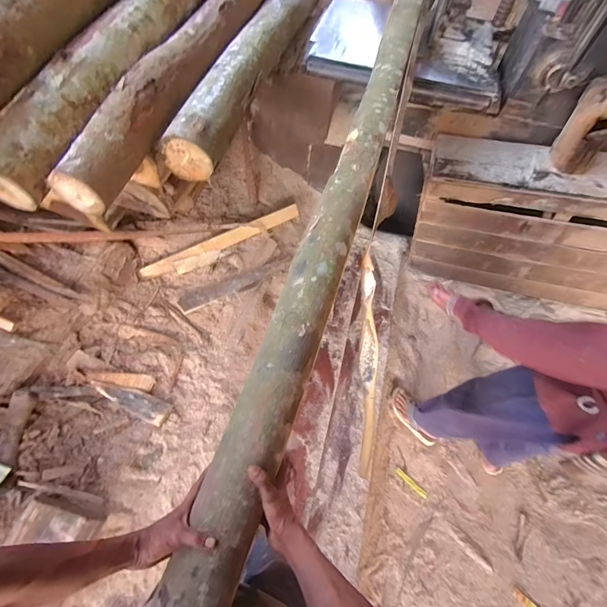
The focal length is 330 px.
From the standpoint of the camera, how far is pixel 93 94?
0.87 meters

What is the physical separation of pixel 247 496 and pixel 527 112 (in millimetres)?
1730

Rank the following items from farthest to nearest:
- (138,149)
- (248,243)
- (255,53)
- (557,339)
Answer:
(248,243)
(255,53)
(138,149)
(557,339)

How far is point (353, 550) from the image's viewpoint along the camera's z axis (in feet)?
3.72

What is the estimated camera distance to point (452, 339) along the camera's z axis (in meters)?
1.71

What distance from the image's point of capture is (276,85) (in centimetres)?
149.1

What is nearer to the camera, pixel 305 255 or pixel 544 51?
pixel 305 255

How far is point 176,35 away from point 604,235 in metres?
1.77

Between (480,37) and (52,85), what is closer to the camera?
(52,85)

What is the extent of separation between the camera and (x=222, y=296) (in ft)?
5.03

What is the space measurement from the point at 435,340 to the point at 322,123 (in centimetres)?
121.2

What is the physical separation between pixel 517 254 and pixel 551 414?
1019 mm

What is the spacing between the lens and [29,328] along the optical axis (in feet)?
3.88

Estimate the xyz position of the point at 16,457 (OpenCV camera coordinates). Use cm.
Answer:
(-91.6, 49.2, 105.6)

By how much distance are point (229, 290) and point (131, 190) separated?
22.39 inches

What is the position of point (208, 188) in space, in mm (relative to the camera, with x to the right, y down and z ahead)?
(-480, -580, 1677)

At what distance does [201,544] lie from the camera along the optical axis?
503mm

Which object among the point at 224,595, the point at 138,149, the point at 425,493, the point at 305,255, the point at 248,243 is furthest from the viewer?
the point at 248,243

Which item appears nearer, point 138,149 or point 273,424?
point 273,424

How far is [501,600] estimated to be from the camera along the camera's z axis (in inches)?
46.49

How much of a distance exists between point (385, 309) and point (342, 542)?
973 millimetres

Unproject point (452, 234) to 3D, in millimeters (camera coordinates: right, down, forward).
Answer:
(701, -326, 1558)

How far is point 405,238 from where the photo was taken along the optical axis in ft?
6.19
